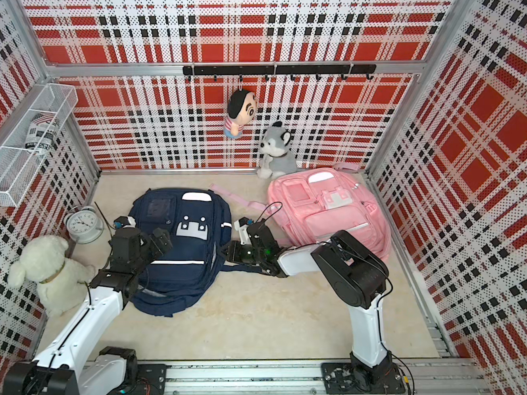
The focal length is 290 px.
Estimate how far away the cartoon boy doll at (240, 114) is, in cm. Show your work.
Actual size ~ 15.5 cm
Edges: (237, 137), (243, 90)
Apparent size = sqrt((243 - 237)**2 + (137 - 90)**2) = 47 px
Depth = focal length * actual size / apparent size = 290 * 15.5 / 47 = 95.6 cm
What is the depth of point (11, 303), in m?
0.78
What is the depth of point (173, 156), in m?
1.25
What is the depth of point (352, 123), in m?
1.11
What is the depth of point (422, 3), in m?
0.80
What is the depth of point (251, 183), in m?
1.21
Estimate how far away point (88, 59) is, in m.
0.91
